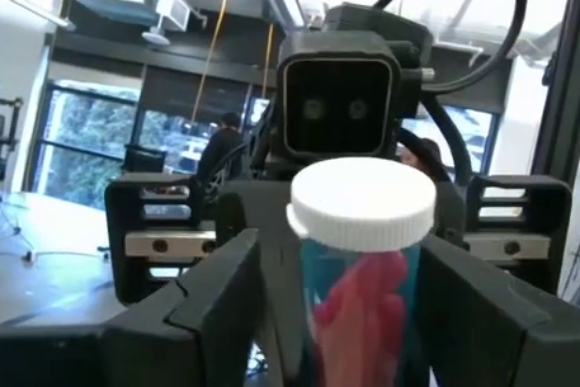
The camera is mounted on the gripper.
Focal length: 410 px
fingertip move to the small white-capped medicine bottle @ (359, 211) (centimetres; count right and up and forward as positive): (0.2, 2.5, -3.2)
